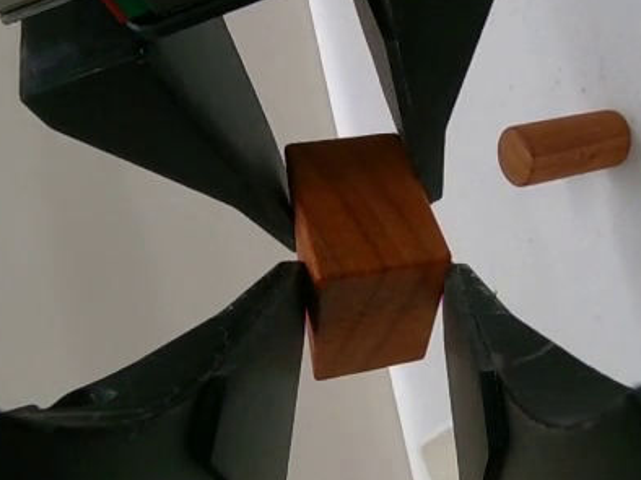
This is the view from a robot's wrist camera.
If both were identical tools, which would look smaller to this wrist camera, the small wooden cylinder located at (560,148) or the small orange-brown wood block located at (368,238)?
A) the small wooden cylinder
B) the small orange-brown wood block
A
Would nudging the small wooden cylinder located at (560,148) rightward in the camera's view give it more room from the small orange-brown wood block located at (368,238)?
A) yes
B) no
A
If the image were rotated 90 degrees counterclockwise, would the small orange-brown wood block located at (368,238) be below or above the small wooden cylinder located at (560,148)?
A) above
B) below
B
Pulled directly away from the camera, would the small orange-brown wood block located at (368,238) lead the way ahead of the small wooden cylinder located at (560,148)?
A) yes
B) no
B
Sorting the small orange-brown wood block located at (368,238) and the small wooden cylinder located at (560,148) by pixel row counted from the top, largest first, which ends up first in the list: the small orange-brown wood block located at (368,238) or the small wooden cylinder located at (560,148)?
A) the small orange-brown wood block
B) the small wooden cylinder
A
